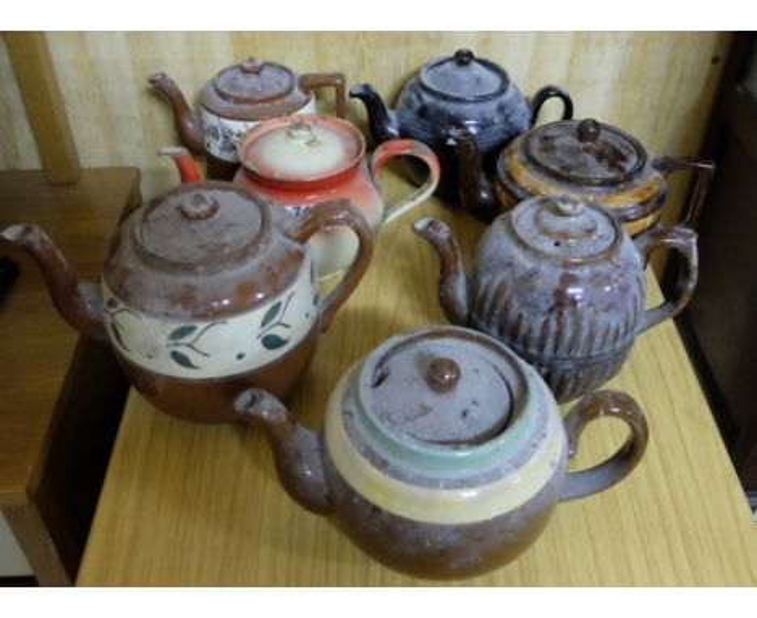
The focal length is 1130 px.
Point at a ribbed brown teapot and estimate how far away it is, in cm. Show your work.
Location: (560, 287)
Endpoints: (444, 274), (686, 300)
Apparent size = √((686 - 444)² + (300 - 274)²) = 243 px
Real size ≈ 16.8 cm
Distance = focal length × real size / apparent size = 1130 × 16.8 / 243 = 78.1 cm
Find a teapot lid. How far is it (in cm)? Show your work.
Location: (439, 389)
Endpoints: (361, 379), (511, 397)
Apparent size = √((511 - 361)² + (397 - 379)²) = 151 px
Real size ≈ 9.0 cm
Distance = focal length × real size / apparent size = 1130 × 9.0 / 151 = 67.4 cm
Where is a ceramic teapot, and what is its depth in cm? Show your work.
Location: (444, 453)
Endpoints: (275, 453), (644, 447)
Apparent size = √((644 - 275)² + (453 - 447)²) = 369 px
Real size ≈ 21.9 cm
Distance = focal length × real size / apparent size = 1130 × 21.9 / 369 = 67.1 cm
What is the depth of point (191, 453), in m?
0.825
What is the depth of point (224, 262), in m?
0.718
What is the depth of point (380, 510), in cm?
66.2
